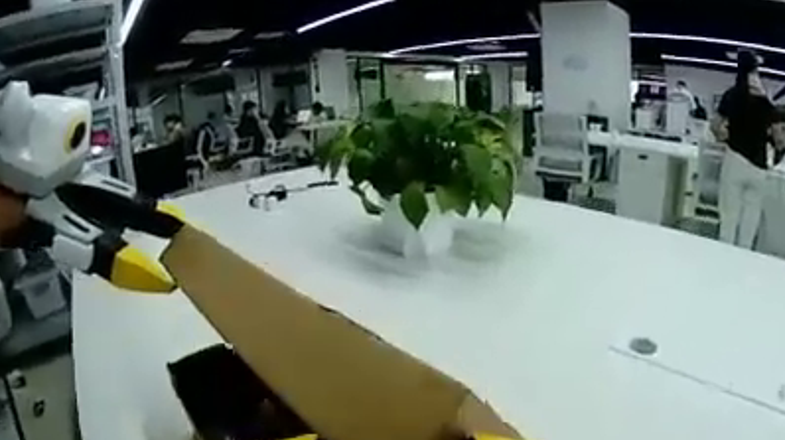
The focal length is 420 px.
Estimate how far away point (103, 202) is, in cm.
28.7
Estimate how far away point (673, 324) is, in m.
0.497
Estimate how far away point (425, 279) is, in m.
0.697
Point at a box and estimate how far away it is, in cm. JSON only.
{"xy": [235, 405], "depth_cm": 37.0}
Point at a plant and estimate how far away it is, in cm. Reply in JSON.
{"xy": [430, 168], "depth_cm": 68.5}
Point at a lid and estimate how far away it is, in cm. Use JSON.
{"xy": [302, 346], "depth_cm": 14.2}
